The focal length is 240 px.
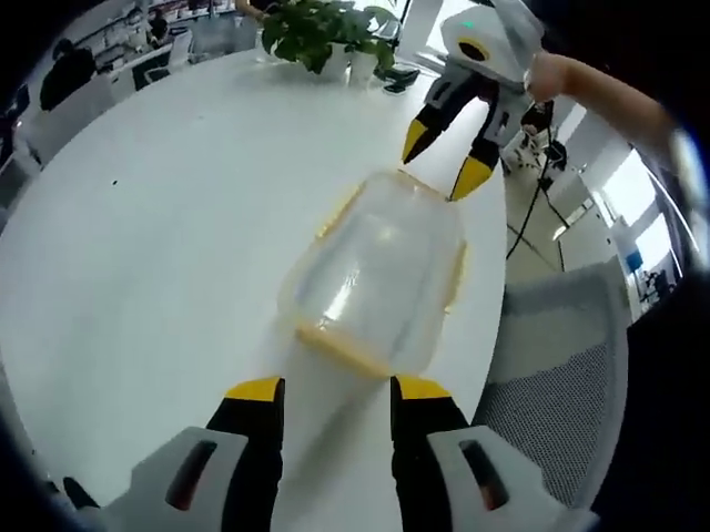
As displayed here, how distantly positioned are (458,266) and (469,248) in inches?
1.74

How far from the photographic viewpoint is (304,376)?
17.9 centimetres

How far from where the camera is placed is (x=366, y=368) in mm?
194

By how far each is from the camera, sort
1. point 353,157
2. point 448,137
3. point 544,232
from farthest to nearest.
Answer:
point 544,232 → point 448,137 → point 353,157

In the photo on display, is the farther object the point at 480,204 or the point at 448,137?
the point at 448,137

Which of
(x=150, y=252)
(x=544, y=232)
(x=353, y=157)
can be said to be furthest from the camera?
(x=544, y=232)

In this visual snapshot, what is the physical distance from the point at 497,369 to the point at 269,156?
0.423m

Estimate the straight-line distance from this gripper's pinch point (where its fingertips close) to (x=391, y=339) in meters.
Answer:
0.099

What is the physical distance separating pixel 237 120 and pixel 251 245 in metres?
0.285

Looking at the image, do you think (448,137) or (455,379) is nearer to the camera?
(455,379)

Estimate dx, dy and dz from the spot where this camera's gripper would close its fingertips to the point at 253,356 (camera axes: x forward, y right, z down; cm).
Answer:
(5.3, -7.7, 2.3)

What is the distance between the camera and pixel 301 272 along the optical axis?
0.735 feet

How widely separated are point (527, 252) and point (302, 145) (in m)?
2.225

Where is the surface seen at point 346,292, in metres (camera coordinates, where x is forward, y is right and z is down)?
(0.225, -0.001, 0.023)

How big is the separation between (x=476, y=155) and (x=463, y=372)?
0.214 metres

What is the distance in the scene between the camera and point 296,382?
175 mm

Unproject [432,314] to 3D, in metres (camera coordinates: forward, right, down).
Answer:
(0.236, 0.089, 0.049)

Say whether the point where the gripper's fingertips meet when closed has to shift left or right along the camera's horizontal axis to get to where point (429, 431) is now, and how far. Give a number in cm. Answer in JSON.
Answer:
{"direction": "right", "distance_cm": 2.9}

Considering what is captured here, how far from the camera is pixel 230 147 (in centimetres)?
29.0

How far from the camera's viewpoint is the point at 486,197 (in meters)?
0.382

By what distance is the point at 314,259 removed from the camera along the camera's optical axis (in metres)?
0.234

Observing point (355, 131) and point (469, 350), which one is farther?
point (355, 131)

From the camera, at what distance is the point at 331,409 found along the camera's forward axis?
17.0 cm

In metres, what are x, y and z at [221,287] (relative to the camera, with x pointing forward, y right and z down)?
(0.197, -0.118, 0.018)

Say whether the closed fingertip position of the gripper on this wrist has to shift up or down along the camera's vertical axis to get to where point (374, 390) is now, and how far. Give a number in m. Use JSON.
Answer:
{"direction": "down", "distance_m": 0.057}

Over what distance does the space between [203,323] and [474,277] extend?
0.312m

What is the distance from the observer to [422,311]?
23.4 centimetres
